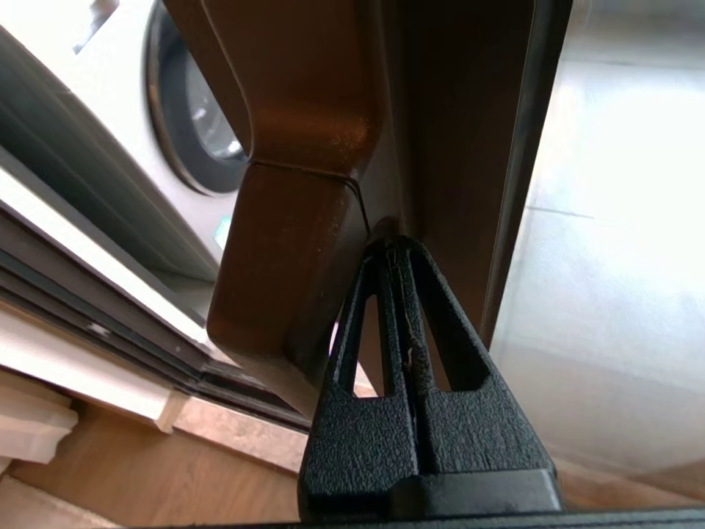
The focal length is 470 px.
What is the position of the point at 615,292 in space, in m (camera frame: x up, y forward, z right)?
(-0.068, 1.139, 0.642)

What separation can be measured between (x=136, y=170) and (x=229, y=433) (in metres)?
0.711

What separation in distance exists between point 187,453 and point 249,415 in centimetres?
18.2

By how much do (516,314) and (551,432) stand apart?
0.283 meters

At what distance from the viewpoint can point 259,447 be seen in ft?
3.761

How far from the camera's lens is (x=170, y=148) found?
790 millimetres

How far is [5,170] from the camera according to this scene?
58.0 centimetres

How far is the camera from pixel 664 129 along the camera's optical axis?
1308mm

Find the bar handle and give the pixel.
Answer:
(291, 221)

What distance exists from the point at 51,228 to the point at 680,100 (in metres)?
1.575

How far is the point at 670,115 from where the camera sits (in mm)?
1317

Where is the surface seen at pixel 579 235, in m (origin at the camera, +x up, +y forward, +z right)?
(0.075, 1.226, 0.593)

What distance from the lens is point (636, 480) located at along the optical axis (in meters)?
0.967

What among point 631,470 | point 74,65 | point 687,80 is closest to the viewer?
point 74,65

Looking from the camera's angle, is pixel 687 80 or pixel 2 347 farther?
pixel 687 80

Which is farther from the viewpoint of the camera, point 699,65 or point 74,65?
point 699,65

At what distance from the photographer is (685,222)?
117.8cm

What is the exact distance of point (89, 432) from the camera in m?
1.231
